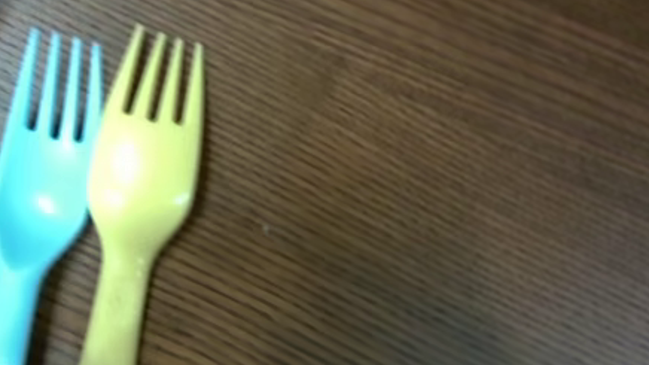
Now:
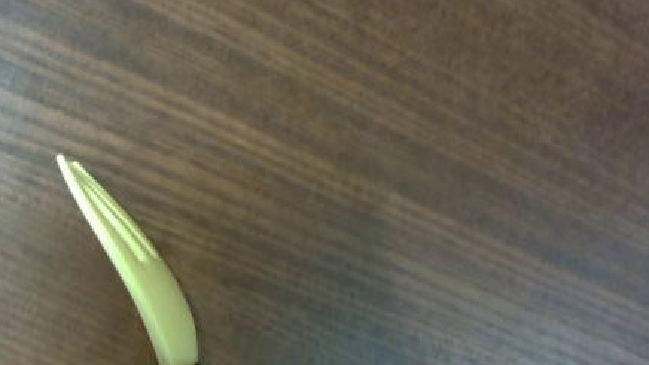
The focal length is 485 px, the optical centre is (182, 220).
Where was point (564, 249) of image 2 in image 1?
out of view
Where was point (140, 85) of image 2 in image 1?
out of view
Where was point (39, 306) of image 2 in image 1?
[235, 108]
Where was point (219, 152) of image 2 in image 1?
out of view
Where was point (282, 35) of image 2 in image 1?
out of view
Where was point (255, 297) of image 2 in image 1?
[420, 107]
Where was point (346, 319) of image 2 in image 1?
[507, 132]
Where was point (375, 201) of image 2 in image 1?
[538, 22]
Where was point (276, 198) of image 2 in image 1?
[440, 20]
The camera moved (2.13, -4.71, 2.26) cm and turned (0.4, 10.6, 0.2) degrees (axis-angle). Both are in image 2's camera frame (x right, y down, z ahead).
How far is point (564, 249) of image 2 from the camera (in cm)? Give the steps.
In image 1: out of view, so can't triangulate
Depth by eye ≈ 13.1 cm
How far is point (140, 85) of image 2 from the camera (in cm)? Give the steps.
In image 1: out of view, so can't triangulate
Depth by eye ≈ 10.8 cm
